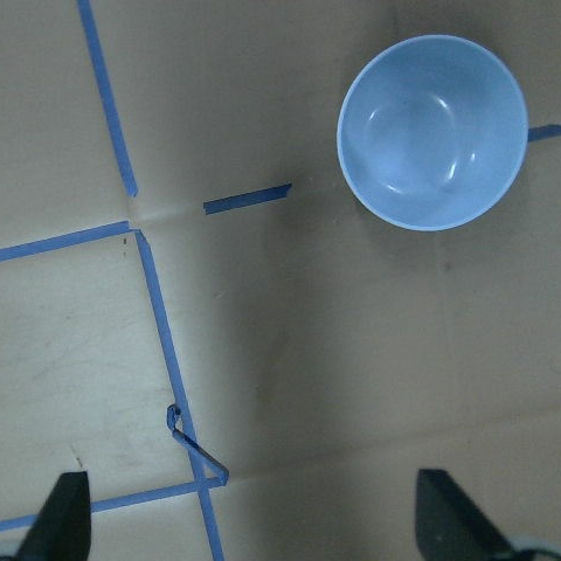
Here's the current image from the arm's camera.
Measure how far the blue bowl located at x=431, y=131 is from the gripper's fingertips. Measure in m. 0.356 m
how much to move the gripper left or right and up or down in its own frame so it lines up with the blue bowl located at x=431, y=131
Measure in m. right 0.159 m, then up 0.148 m
